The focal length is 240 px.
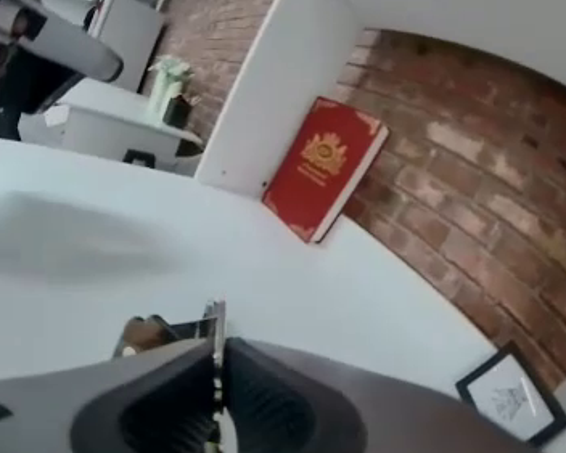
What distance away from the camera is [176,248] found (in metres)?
0.263

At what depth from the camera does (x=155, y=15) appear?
148.7 centimetres

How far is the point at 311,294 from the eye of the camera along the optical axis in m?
0.342

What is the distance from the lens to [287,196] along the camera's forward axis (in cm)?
53.7

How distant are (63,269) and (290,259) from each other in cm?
31.8

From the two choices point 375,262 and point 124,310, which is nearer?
point 124,310

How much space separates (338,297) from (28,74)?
460mm

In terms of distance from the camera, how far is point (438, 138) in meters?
0.468

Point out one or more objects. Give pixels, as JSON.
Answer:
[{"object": "clip", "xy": [214, 346]}]

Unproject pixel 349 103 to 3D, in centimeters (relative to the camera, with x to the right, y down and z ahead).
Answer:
(18.4, -31.8, 60.0)

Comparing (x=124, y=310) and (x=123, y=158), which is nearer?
(x=124, y=310)

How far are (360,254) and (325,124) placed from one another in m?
0.273

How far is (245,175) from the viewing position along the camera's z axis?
0.548 m

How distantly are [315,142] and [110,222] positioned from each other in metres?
0.418

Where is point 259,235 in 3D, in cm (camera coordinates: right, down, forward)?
(-4.0, 1.5, 41.5)

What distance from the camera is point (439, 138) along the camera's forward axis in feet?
1.529

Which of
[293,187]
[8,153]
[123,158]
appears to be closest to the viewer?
[8,153]

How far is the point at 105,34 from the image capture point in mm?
1307
